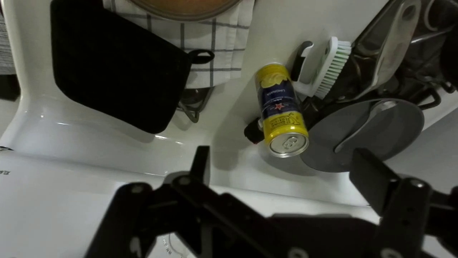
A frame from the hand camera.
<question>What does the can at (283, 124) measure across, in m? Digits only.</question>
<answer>0.053</answer>
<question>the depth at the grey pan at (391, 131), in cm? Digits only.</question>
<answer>48.4</answer>
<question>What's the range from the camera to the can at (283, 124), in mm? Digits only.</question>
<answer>336</answer>
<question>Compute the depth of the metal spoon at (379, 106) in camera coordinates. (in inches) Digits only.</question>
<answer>17.4</answer>
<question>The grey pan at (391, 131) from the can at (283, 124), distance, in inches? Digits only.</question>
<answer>10.8</answer>
